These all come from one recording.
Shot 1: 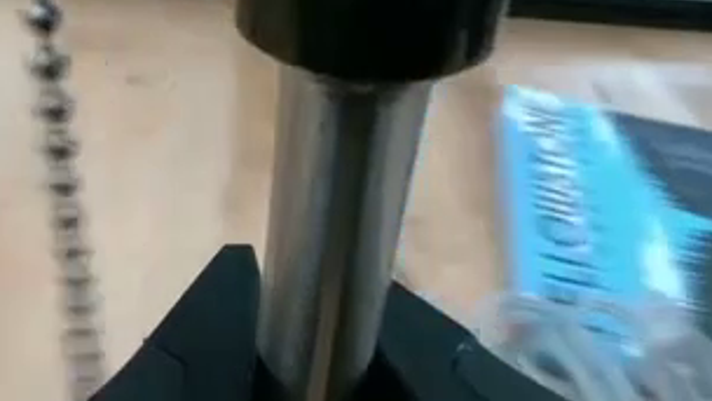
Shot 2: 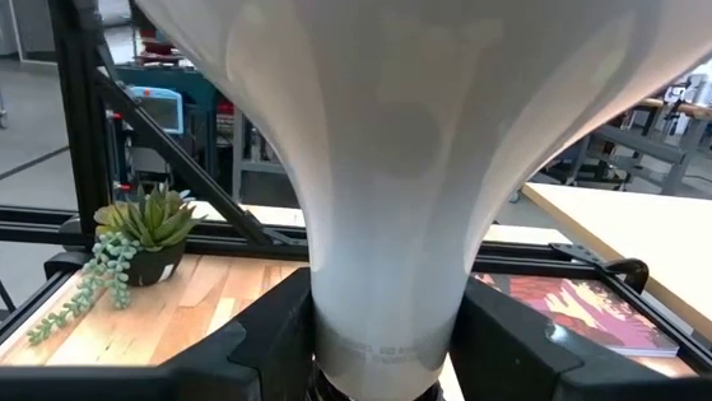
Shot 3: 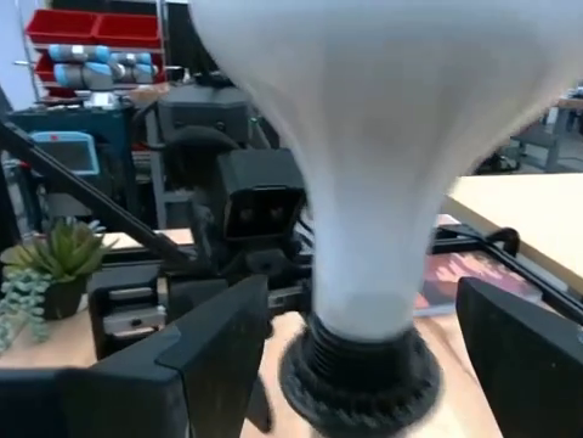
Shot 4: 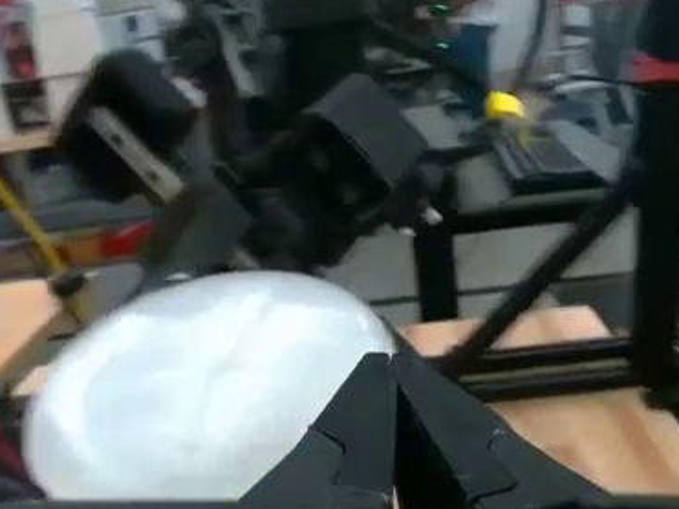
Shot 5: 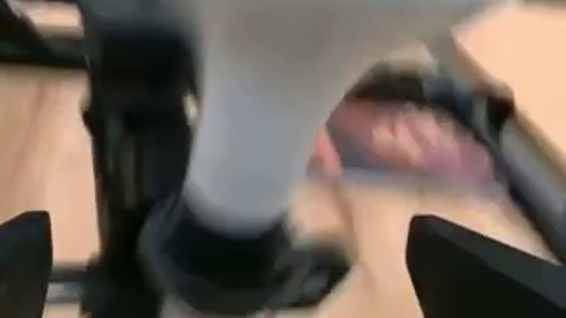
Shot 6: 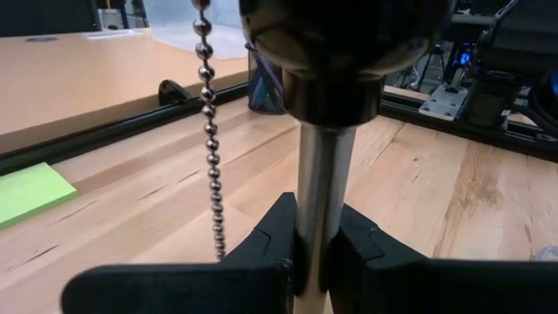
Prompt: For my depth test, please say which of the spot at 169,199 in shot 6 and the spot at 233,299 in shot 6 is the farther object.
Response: The spot at 169,199 in shot 6 is more distant.

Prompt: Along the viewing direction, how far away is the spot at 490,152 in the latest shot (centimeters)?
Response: About 40.8 centimeters.

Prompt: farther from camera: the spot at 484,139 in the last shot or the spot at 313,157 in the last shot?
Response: That's the spot at 484,139 in the last shot.

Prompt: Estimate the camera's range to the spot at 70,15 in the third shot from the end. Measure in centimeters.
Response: 185.8 centimeters.

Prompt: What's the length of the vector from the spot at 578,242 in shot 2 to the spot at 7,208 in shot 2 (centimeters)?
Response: I get 96.5 centimeters.

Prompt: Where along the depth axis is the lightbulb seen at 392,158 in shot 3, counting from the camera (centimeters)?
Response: It's 8.7 centimeters away.

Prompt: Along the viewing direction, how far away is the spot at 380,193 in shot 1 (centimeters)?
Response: I'd estimate 6.8 centimeters.

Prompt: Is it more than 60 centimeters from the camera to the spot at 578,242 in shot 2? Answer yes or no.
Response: Yes

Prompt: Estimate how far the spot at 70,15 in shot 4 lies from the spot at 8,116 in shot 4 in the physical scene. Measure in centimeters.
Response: My estimate is 38.0 centimeters.

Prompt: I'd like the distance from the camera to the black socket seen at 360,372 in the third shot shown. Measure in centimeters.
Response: I'd say 12.0 centimeters.

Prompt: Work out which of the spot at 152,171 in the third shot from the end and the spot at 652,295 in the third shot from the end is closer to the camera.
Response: It's the spot at 152,171 in the third shot from the end.

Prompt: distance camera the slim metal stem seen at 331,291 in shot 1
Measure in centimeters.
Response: About 7.0 centimeters from the camera.

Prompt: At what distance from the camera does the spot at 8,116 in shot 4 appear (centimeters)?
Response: 191.7 centimeters from the camera.

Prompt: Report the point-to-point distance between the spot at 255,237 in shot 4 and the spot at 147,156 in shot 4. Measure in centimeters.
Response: About 5.7 centimeters, straight-line.

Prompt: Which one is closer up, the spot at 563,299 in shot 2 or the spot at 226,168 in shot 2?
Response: The spot at 563,299 in shot 2.

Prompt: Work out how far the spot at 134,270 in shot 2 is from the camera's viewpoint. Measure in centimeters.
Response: Somewhere near 45.2 centimeters.

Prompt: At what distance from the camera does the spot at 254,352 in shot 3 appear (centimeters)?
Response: The spot at 254,352 in shot 3 sits about 9.1 centimeters away.

